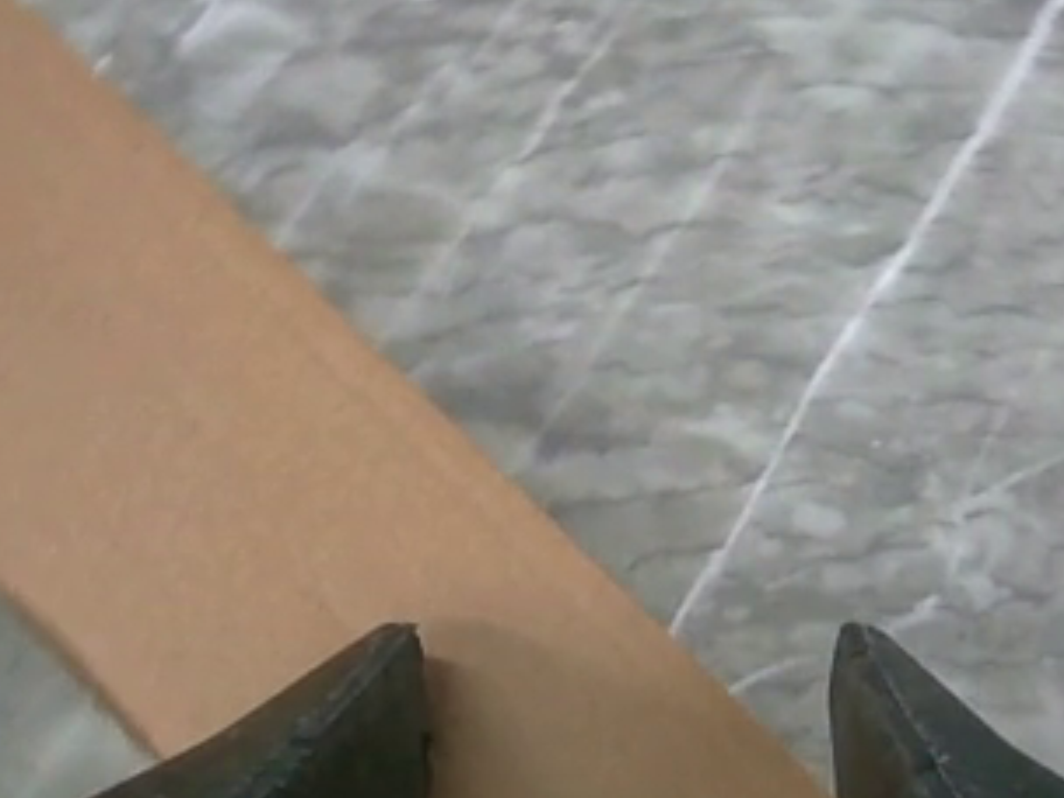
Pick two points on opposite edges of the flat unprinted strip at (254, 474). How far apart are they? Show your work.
Physical span ≈ 4.8 cm
Edges: (66, 656), (379, 355)
Apparent span = √((379 - 66)² + (656 - 355)²) = 434 px
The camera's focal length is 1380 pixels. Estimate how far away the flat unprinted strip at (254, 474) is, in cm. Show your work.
Distance from the camera = focal length × physical span / apparent span = 1380 × 4.8 / 434 = 15.3 cm
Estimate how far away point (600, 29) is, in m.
0.282
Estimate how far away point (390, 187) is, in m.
0.269
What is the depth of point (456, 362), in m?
0.260
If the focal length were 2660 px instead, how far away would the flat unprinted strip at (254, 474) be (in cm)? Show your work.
Distance from the camera = focal length × physical span / apparent span = 2660 × 4.8 / 434 = 29.4 cm
